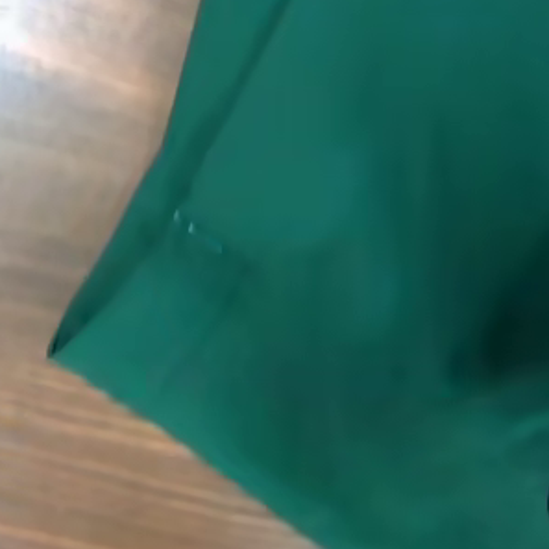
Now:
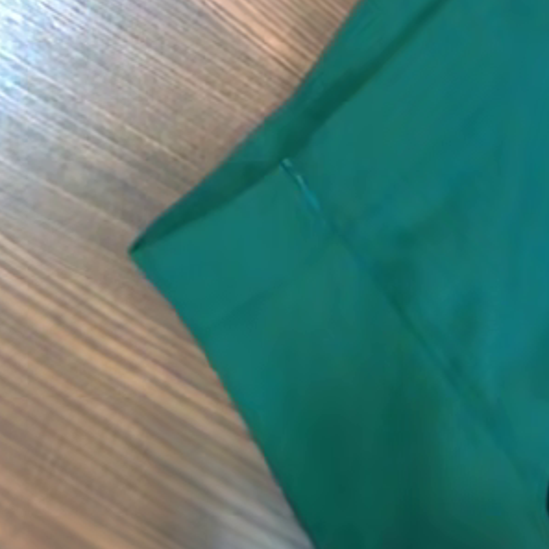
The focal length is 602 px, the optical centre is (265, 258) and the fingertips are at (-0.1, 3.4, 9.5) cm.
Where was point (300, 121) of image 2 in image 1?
[180, 162]
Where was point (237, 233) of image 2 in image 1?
[151, 297]
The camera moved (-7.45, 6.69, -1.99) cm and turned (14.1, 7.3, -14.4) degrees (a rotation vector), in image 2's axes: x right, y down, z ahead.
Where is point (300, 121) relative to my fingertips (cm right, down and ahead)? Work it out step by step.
Same point in image 1: (180, 162)
Lens distortion: small
With the camera's turn undone = (180, 162) rotated by (-14.1, -7.3, 14.4) degrees = (110, 281)
Parallax in x = 110 - 300 = -190 px
Pixels from centre = 110 - 265 = -155 px
Depth = (focal length * move right - pixels from centre * move ahead) / parallax = (602 * (-7.45) - (-155) * (-1.99)) / (-190) = (-4484.9 - 308.45) / (-190) = -4793.35 / (-190) = 25.2 cm
Right of the camera = (x - centre x) * depth / focal length = (300 - 265) * 25.2 / 602 = 1.5 cm
Down from the camera = (y - centre y) * depth / focal length = (121 - 258) * 25.2 / 602 = -5.7 cm
Offset = (right, down, depth) - fingertips = (1.5, -5.7, 25.2) - (-0.1, 3.4, 9.5) = (1.6, -9.1, 15.7) cm
Between the fingers? no
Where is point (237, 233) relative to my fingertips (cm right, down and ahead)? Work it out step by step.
Same point in image 1: (151, 297)
Lens distortion: small
With the camera's turn undone = (151, 297) rotated by (-14.1, -7.3, 14.4) degrees = (37, 411)
Parallax in x = 37 - 237 = -200 px
Pixels from centre = 37 - 265 = -228 px
Depth = (focal length * move right - pixels from centre * move ahead) / parallax = (602 * (-7.45) - (-228) * (-1.99)) / (-200) = (-4484.9 - 453.72) / (-200) = -4938.62 / (-200) = 24.7 cm
Right of the camera = (x - centre x) * depth / focal length = (237 - 265) * 24.7 / 602 = -1.1 cm
Down from the camera = (y - centre y) * depth / focal length = (233 - 258) * 24.7 / 602 = -1.0 cm
Offset = (right, down, depth) - fingertips = (-1.1, -1.0, 24.7) - (-0.1, 3.4, 9.5) = (-1.0, -4.4, 15.2) cm
Between the fingers? no
